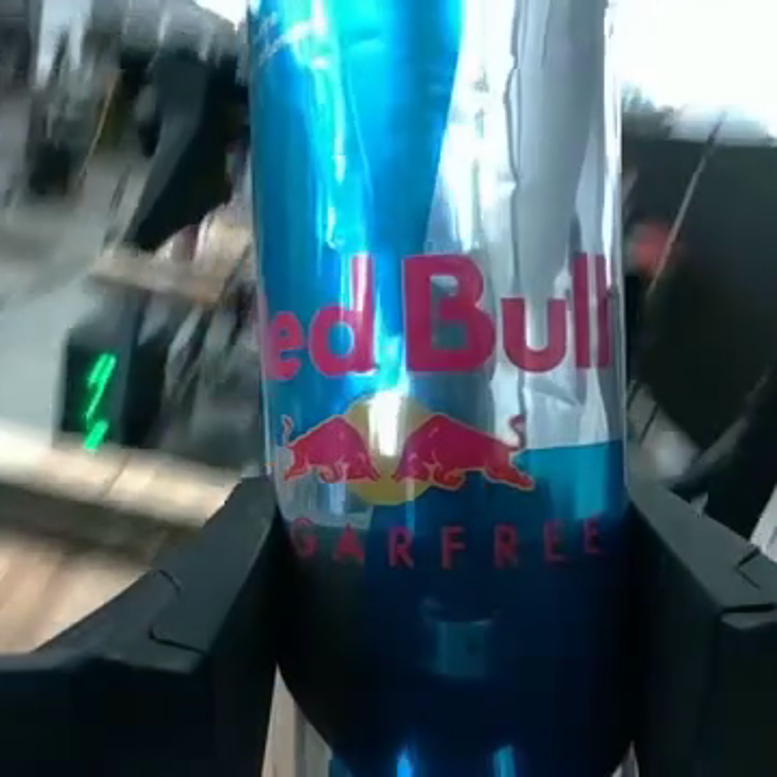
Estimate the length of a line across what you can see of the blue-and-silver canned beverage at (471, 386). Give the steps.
Real size ~ 4.4 cm
Endpoints: (263, 392), (621, 383)
Size in the image = sqrt((621 - 263)**2 + (392 - 383)**2) = 358 px
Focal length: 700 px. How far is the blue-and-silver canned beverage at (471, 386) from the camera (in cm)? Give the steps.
Distance from the camera = focal length * real size / size in the image = 700 * 4.4 / 358 = 8.6 cm
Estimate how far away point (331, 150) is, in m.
0.082
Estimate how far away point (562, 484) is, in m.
0.079
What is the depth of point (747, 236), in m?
3.587
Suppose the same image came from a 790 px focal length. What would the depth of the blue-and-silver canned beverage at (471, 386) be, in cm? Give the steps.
Distance from the camera = focal length * real size / size in the image = 790 * 4.4 / 358 = 9.7 cm
